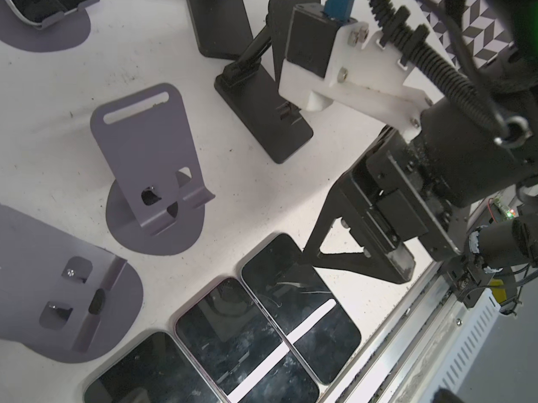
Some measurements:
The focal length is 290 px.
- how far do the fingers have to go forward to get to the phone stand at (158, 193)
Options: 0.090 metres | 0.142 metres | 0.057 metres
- 0.142 metres
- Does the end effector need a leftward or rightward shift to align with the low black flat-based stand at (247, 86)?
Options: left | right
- left
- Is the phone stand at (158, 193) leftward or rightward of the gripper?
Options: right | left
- left
